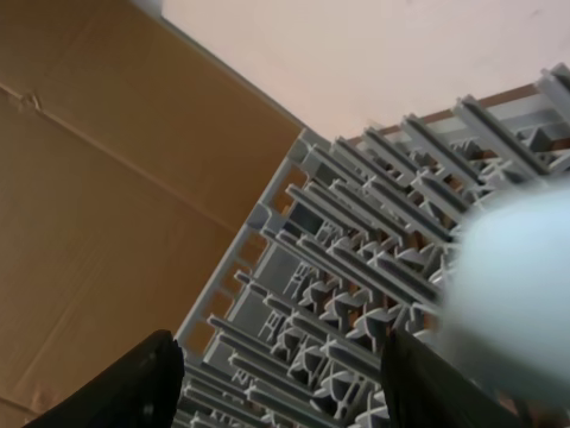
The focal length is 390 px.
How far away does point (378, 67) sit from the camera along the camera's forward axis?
420 mm

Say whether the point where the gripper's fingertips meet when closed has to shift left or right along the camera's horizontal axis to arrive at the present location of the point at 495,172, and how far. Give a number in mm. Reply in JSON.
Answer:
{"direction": "right", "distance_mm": 131}

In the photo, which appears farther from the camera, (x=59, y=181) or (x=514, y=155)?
(x=59, y=181)

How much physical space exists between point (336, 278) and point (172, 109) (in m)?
0.381

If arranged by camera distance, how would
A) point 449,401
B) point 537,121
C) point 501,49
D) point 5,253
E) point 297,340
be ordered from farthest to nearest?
point 5,253 → point 297,340 → point 501,49 → point 537,121 → point 449,401

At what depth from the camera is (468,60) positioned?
0.339 metres

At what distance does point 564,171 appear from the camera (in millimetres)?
230

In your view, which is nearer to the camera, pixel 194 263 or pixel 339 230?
pixel 339 230

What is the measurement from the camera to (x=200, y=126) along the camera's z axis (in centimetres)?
60.4

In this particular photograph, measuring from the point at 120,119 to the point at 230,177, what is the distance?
18.6 centimetres

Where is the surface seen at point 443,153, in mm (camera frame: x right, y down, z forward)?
(114, -43, 279)

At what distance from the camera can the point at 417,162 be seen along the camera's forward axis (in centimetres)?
35.2

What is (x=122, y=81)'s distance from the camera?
0.561 m

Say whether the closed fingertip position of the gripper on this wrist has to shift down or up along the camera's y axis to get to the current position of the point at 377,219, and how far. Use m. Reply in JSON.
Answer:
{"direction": "up", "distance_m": 0.029}

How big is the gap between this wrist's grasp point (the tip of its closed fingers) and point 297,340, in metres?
0.292

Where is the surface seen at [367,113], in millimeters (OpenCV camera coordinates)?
(109, -134, 517)

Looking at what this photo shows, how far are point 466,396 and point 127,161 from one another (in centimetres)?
58.1

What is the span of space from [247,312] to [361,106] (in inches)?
11.81

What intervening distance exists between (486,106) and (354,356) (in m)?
0.253

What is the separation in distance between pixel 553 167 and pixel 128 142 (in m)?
0.524

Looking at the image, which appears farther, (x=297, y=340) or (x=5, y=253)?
(x=5, y=253)

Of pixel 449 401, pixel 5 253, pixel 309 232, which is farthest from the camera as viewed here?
pixel 5 253

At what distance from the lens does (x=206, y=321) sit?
43.0 cm

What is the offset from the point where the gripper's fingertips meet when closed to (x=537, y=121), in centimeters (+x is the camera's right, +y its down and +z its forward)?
(16.8, -9.4, 15.9)

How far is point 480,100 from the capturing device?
14.63 inches

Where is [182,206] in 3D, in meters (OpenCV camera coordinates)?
(-0.162, -0.012, 0.602)

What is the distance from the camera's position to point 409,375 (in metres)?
0.075
